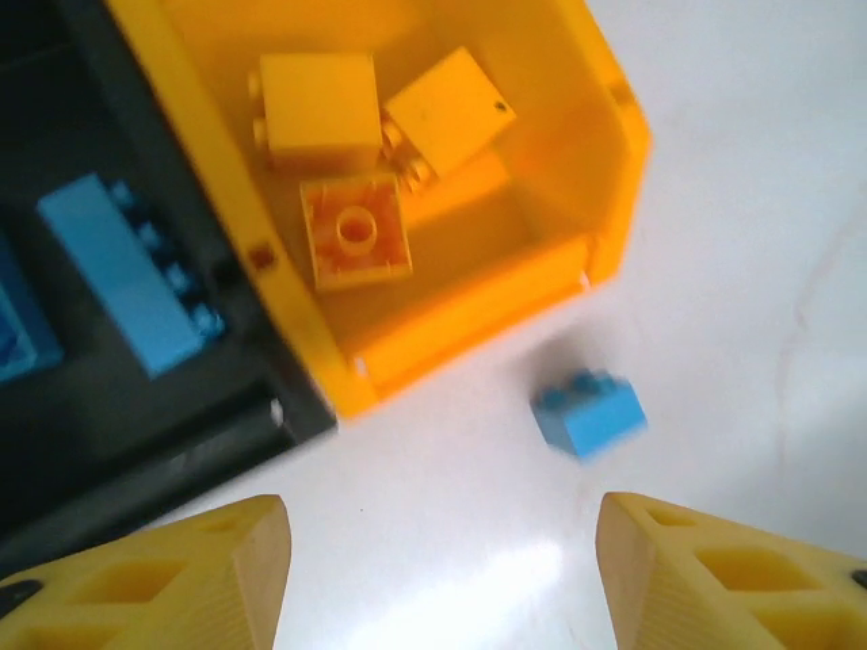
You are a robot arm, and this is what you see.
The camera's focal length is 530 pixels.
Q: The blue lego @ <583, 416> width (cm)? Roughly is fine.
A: about 4 cm
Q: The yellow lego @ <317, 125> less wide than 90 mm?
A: yes
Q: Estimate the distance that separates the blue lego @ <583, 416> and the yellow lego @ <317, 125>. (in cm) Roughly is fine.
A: about 14 cm
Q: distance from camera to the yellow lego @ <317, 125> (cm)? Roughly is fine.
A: about 18 cm
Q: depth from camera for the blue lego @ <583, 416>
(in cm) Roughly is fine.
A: about 20 cm
